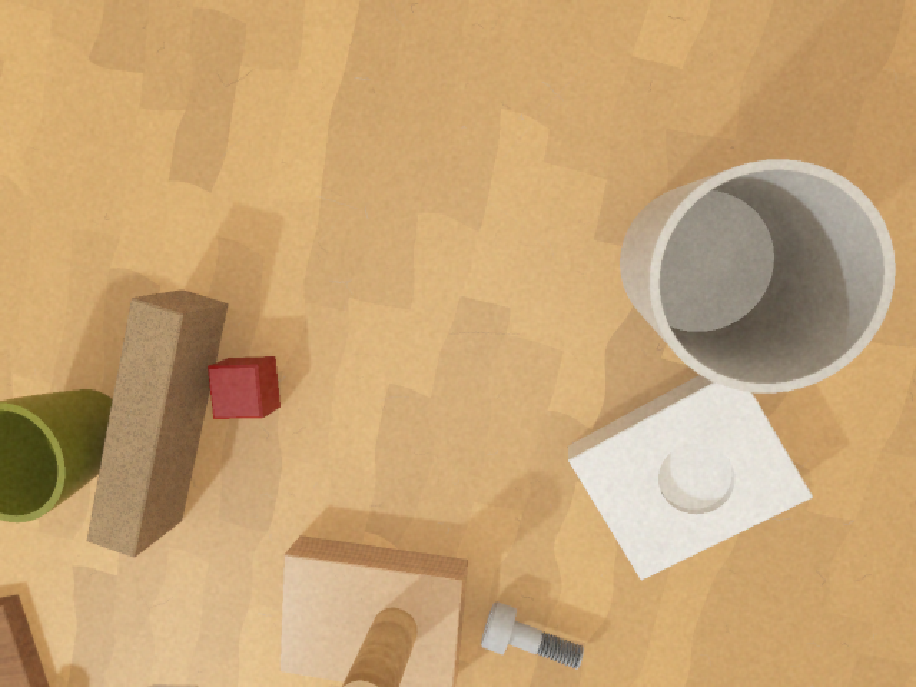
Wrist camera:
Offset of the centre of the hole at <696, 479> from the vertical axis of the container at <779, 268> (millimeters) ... 80 mm
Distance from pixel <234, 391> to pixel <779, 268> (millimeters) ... 213 mm
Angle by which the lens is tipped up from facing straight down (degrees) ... 12°
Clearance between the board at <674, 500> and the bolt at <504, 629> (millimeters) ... 42 mm
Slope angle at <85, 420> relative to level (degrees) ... 83°
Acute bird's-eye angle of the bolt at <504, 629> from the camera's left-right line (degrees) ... 18°
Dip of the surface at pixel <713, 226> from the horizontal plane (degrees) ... 0°
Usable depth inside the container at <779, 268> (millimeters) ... 91 mm
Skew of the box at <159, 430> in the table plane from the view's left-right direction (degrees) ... 74°
